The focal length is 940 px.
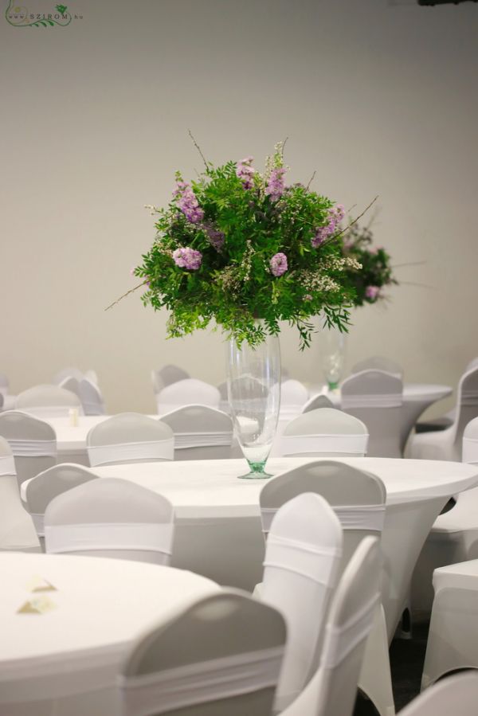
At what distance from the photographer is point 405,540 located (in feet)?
10.9

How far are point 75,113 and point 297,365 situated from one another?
11.2 ft

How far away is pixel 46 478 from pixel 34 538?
1.02 metres

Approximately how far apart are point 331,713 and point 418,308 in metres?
8.27

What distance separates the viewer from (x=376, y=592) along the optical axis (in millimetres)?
2018

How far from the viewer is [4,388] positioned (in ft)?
28.6

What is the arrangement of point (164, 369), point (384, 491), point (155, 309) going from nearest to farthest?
1. point (384, 491)
2. point (155, 309)
3. point (164, 369)

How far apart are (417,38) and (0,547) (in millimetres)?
7717

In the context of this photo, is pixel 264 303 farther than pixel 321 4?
No

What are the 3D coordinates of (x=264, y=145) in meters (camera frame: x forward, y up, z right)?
(9.73, 2.20, 0.26)

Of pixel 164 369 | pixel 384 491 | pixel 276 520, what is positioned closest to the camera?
pixel 276 520

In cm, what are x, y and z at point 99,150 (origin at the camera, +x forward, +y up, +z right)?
(959, 211, -142)

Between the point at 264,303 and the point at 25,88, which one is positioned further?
the point at 25,88

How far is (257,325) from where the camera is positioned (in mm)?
3400

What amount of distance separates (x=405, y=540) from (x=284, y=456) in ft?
3.80

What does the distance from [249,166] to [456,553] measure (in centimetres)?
179

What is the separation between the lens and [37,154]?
9.55 m

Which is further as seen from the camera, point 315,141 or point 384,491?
point 315,141

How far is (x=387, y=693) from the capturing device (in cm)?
301

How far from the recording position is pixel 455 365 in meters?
9.88

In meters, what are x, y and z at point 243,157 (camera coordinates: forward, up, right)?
(9.48, 2.02, 0.04)

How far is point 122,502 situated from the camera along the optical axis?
2.60m

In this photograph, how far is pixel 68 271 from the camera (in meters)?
9.58
